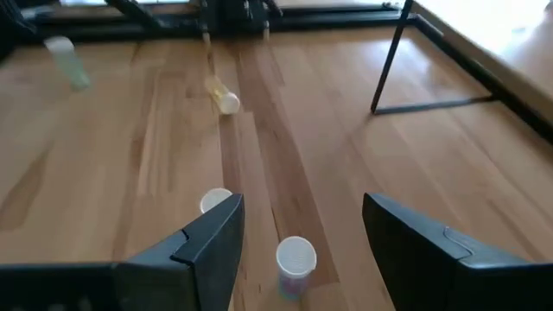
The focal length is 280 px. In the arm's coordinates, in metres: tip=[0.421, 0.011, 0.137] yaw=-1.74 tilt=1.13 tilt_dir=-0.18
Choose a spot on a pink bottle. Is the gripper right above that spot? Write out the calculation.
Pink bottle: at (295, 258)
Where the gripper would land: below the picture
Offset right in the picture: about 0.001 m
Offset up in the picture: about 0.016 m
Picture right, in the arm's axes = (cos(yaw), sin(yaw)) = (cos(-1.74), sin(-1.74)) = (-0.168, -0.986)
Picture up, in the arm's axes = (-sin(yaw), cos(yaw)) = (0.986, -0.168)
Move = offset right * picture right + offset up * picture up = 0.001 * (-0.168, -0.986) + 0.016 * (0.986, -0.168) = (0.016, -0.004) m
Goal = tip + move = (0.421, 0.011) + (0.016, -0.004) = (0.437, 0.007) m
Length of the move = sqrt(0.016^2 + (-0.004)^2) = 0.016 m
Lined up (within 0.02 m)? 0.016 < 0.02, so yes
